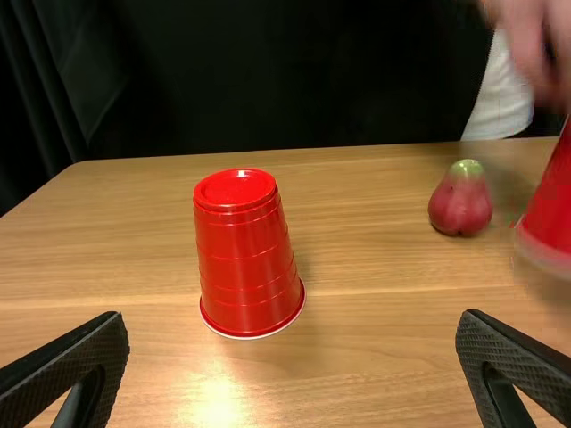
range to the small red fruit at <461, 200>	13.9 in.
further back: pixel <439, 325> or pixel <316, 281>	Pixel <316, 281>.
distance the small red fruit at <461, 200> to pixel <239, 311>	9.7 in.
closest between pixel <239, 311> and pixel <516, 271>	Pixel <239, 311>.
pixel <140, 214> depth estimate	18.1 in.
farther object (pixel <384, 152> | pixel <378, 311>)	Pixel <384, 152>.
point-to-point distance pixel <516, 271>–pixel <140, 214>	17.1 in.
